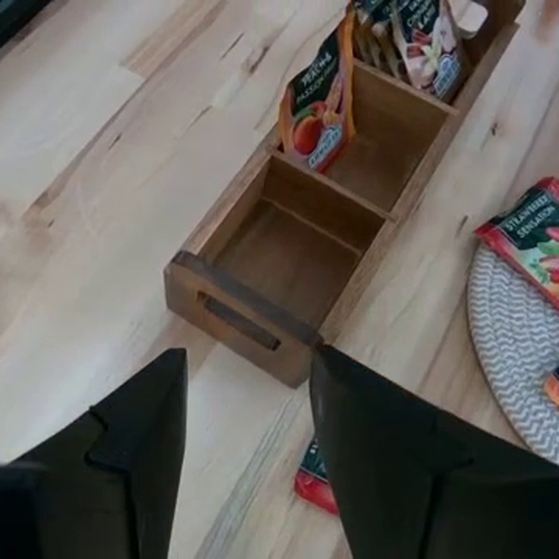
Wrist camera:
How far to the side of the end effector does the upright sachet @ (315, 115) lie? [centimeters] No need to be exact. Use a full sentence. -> Centering the tool tip on the upright sachet @ (315, 115) calls for a sideways translation of 4 centimeters to the right.
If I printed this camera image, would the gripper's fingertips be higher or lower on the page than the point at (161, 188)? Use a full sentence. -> The gripper's fingertips are lower in the camera image.
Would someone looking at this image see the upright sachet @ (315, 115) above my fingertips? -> Yes.
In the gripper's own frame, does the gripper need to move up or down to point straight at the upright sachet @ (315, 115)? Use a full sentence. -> For pointing at the upright sachet @ (315, 115), the required vertical shift in the gripper's own frame is up.
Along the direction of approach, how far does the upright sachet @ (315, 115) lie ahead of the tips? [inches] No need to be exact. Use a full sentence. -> Ignoring sideways offset, the upright sachet @ (315, 115) is ahead of the fingertips along the gripper's axis by 7 inches.
